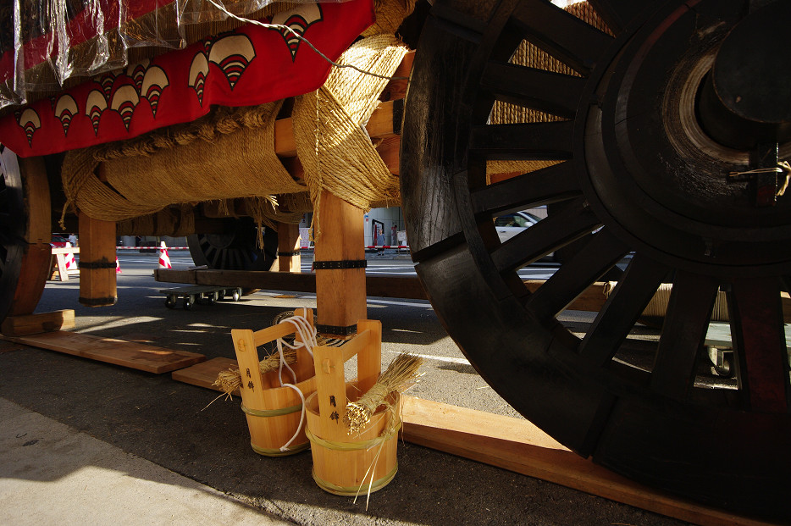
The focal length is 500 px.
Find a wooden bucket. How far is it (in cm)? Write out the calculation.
Position in the image: (328, 417)
Edge pixels: (353, 495), (358, 322)
Size in the image = √((358 − 353)² + (495 − 322)²) = 173 px
True size ≈ 41.1 cm
Depth = focal length × true size / size in the image = 500 × 41.1 / 173 = 118.8 cm
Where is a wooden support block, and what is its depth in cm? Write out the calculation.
Position in the image: (340, 251)
Edge pixels: (338, 197), (340, 334)
Size in the image = √((340 − 338)² + (334 − 197)²) = 137 px
True size ≈ 47.1 cm
Depth = focal length × true size / size in the image = 500 × 47.1 / 137 = 171.9 cm
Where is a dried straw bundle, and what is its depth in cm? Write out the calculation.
Position in the image: (264, 365)
Edge pixels: (212, 384), (295, 352)
Size in the image = √((295 − 212)² + (384 − 352)²) = 89 px
True size ≈ 25.8 cm
Depth = focal length × true size / size in the image = 500 × 25.8 / 89 = 144.9 cm
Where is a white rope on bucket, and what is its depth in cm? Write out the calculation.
Position in the image: (307, 345)
Edge pixels: (285, 450), (301, 316)
Size in the image = √((301 − 285)² + (450 − 316)²) = 135 px
True size ≈ 40.1 cm
Depth = focal length × true size / size in the image = 500 × 40.1 / 135 = 148.5 cm
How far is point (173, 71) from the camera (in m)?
1.867
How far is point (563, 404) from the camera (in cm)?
104.6
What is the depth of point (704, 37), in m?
0.937
